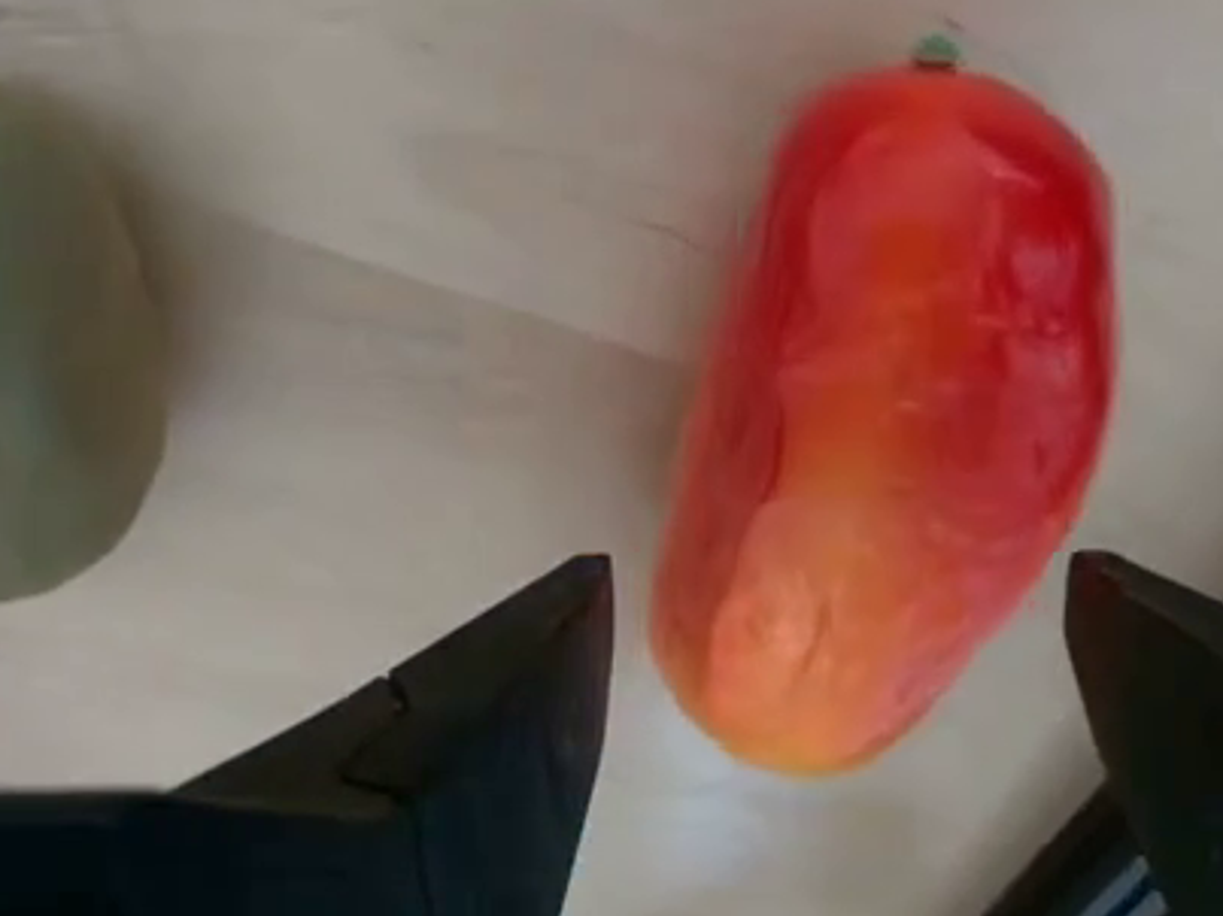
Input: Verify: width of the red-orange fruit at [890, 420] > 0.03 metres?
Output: yep
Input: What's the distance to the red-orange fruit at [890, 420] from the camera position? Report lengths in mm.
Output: 118 millimetres
